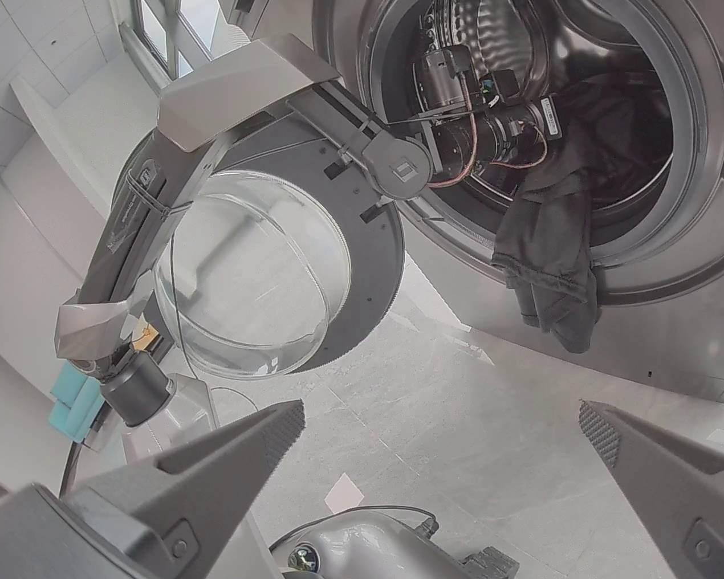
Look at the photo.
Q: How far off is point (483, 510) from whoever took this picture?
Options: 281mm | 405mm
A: 405mm
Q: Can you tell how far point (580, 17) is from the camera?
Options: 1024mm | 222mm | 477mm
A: 222mm
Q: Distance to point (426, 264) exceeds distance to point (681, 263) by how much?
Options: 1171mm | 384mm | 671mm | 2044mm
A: 384mm
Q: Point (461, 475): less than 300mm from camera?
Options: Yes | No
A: No
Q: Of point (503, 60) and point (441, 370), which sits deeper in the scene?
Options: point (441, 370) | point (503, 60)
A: point (441, 370)
